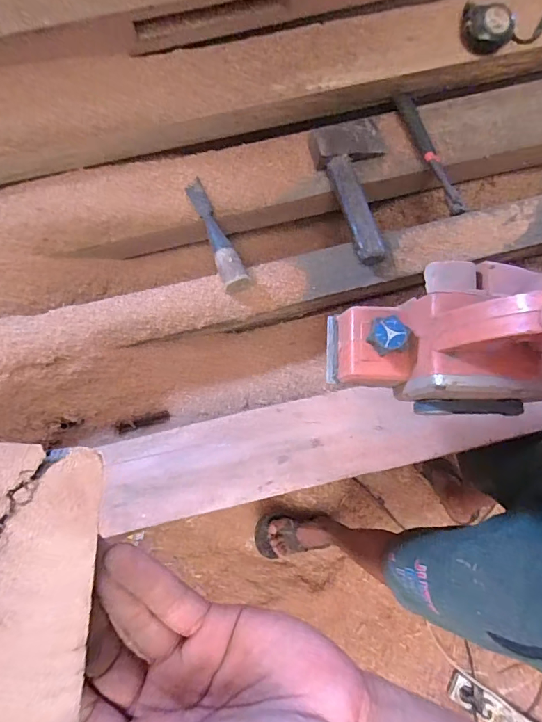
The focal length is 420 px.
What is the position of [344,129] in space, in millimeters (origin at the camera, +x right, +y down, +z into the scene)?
(116, -365, 649)

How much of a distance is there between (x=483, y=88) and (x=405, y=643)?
1.332 m

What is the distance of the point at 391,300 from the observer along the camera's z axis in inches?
28.63

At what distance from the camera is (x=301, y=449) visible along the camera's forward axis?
2.003ft

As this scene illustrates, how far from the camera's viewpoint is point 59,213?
2.113 feet

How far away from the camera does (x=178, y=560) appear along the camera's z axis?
1.227m

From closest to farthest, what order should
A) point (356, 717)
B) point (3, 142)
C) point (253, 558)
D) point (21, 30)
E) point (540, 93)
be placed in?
point (356, 717) → point (21, 30) → point (3, 142) → point (540, 93) → point (253, 558)

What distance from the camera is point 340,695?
0.179 meters

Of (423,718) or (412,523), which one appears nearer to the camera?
(423,718)

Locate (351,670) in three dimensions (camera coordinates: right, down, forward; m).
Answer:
(0.035, 0.136, 0.189)

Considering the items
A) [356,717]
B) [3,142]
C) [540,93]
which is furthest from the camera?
[540,93]

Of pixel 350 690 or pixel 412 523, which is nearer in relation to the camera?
pixel 350 690

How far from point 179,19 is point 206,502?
0.671m

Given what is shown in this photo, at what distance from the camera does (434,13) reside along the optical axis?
62.9cm

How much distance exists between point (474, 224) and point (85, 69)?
60.8 cm

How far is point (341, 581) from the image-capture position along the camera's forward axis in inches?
48.06

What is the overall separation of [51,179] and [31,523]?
2.203ft

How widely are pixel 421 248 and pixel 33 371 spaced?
596 millimetres

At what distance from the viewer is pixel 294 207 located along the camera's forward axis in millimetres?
698

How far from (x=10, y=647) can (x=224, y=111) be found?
0.668 m

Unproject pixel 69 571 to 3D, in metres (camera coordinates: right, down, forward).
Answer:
(-0.074, 0.077, 0.161)

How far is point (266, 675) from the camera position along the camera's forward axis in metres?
0.187

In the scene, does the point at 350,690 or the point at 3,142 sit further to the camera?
the point at 3,142
